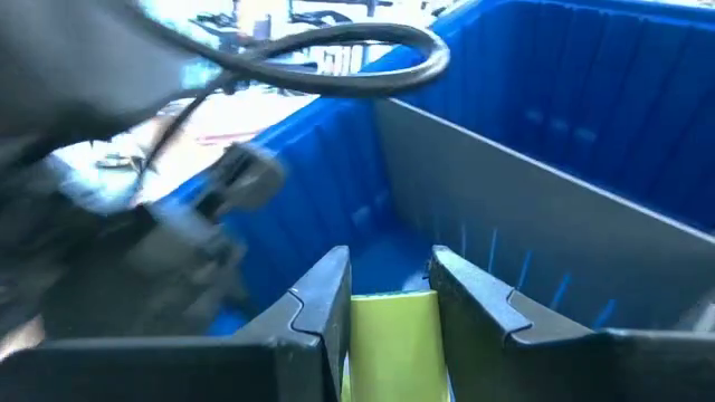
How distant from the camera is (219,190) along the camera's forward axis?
0.189 m

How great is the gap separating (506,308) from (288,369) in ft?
0.149

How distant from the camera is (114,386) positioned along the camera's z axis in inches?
1.41

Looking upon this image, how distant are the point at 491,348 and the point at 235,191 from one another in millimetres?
158

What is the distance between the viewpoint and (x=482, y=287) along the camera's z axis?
76 mm

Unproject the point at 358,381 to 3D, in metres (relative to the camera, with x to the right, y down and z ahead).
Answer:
(0.000, 0.040, 0.080)

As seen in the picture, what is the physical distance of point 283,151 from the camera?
27.7 centimetres

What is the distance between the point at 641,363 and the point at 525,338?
0.070 feet

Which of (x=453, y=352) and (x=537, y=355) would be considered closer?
(x=537, y=355)

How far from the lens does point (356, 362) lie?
8.1 cm

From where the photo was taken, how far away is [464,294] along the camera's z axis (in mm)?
76

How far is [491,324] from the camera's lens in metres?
0.063

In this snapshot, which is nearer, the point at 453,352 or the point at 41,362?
the point at 41,362

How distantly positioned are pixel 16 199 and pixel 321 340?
12.7 cm

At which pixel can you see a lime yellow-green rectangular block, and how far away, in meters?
[393,334], 0.082 meters

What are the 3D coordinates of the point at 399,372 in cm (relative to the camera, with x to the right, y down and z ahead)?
(0.9, 3.8, 8.0)

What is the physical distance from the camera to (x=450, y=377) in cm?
8.4

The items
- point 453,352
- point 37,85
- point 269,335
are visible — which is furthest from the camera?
point 37,85
